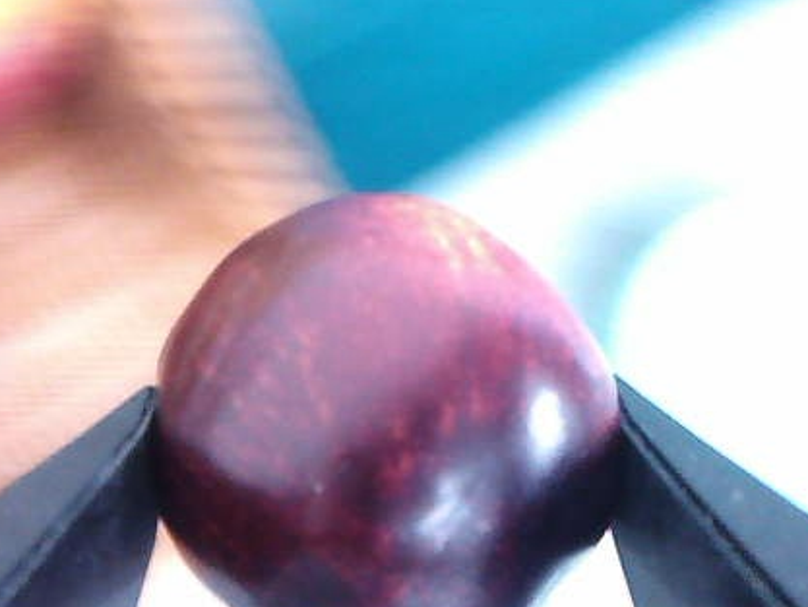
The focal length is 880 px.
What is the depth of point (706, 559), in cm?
8.7
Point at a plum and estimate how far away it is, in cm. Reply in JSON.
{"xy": [392, 429], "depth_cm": 10.1}
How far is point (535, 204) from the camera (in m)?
0.329
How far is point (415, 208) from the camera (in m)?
0.128
